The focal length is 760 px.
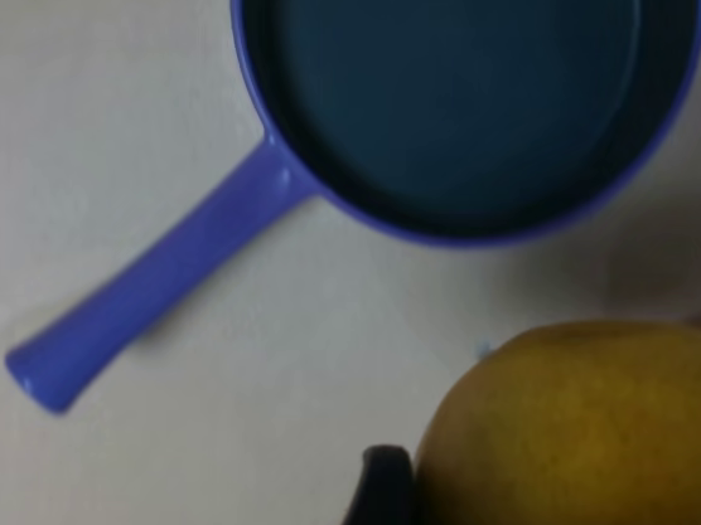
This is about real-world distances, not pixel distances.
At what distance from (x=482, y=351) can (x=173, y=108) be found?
14.7 centimetres

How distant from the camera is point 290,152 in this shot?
0.794ft

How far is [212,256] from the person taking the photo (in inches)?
9.55

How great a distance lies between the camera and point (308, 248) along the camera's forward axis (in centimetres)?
28.4

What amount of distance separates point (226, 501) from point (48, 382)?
0.100 meters

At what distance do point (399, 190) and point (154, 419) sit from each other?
12.7 centimetres

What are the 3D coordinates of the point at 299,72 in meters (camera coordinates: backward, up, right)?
(-0.267, 0.067, -0.018)

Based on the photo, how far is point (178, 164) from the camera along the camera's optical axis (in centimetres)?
27.3

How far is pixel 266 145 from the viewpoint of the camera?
0.825 ft

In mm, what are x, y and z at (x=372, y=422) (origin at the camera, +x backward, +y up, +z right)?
(-301, -63, 9)

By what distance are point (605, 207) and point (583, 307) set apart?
0.040 meters

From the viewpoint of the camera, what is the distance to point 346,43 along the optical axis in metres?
0.268

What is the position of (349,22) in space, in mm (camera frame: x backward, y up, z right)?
(-267, 84, 0)

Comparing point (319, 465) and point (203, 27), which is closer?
point (203, 27)

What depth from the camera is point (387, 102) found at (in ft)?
0.898

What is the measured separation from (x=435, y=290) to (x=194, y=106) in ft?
0.365

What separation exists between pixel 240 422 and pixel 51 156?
0.392 feet

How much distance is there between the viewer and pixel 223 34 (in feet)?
0.869

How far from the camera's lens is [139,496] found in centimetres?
29.9
